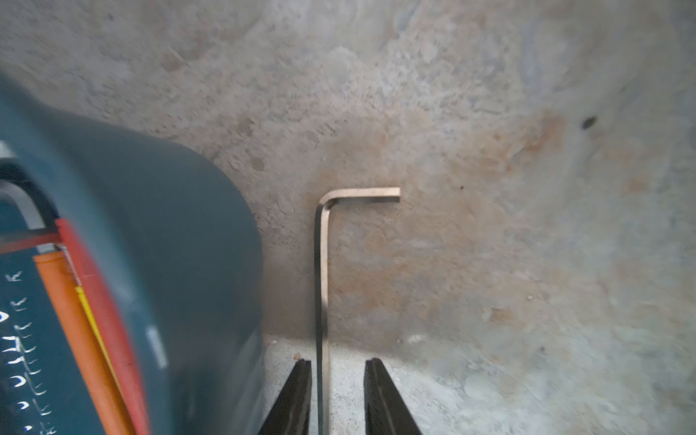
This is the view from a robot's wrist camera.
| end effector centering move for the bare steel L-shaped hex key at [321, 281] (centimetres; use signs: + is right and down) | [-0.8, -2.3] |
| forward gap from fingertips along the gripper's pointing direction to the bare steel L-shaped hex key at [321, 281] (centimetres) | 2.0 |
